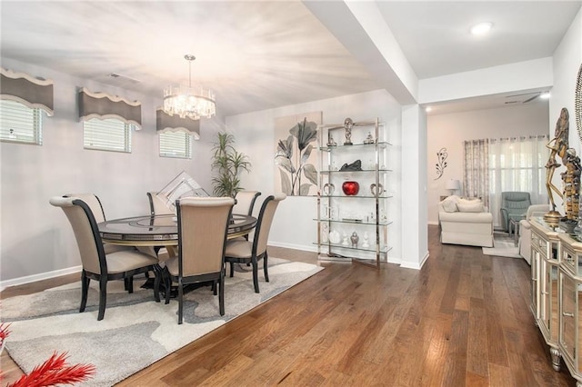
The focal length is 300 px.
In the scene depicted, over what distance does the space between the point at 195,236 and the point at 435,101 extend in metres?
3.46

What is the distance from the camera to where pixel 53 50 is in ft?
10.7

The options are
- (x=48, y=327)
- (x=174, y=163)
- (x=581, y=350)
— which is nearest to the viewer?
(x=581, y=350)

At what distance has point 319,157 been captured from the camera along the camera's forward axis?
5137mm

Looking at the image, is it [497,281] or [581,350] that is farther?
[497,281]

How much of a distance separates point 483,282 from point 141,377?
364 cm

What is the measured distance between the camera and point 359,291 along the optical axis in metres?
3.34

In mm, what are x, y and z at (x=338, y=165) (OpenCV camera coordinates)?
(786, -457, 5000)

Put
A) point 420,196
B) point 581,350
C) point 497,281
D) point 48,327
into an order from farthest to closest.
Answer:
point 420,196
point 497,281
point 48,327
point 581,350

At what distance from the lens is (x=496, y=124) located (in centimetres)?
744

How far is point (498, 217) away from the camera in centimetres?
739

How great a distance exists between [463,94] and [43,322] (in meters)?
5.02

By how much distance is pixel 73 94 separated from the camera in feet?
13.3

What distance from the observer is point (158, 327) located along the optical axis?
2480 mm

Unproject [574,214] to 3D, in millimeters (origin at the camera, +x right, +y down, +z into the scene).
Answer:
(2109, 159, 2262)

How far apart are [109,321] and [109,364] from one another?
2.26 feet

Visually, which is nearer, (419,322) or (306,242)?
(419,322)

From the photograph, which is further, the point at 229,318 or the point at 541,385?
the point at 229,318

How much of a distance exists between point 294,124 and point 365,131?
1.29m

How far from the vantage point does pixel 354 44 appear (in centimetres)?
242

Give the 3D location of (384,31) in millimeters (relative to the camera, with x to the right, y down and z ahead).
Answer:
(817, -1423, 2662)

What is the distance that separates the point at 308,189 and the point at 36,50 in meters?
3.94

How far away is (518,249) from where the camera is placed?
16.4ft
